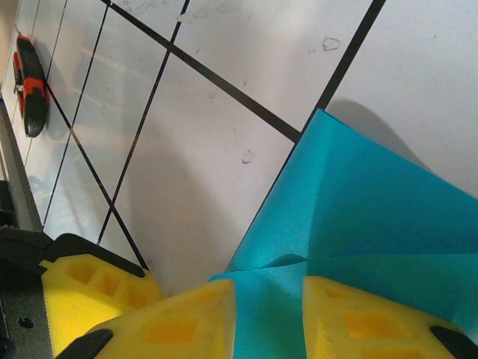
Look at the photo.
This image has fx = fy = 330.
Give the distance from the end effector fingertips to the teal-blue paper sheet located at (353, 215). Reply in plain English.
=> From the end effector fingertips to the teal-blue paper sheet it is 3 cm.
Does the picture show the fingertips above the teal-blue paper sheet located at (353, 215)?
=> No.
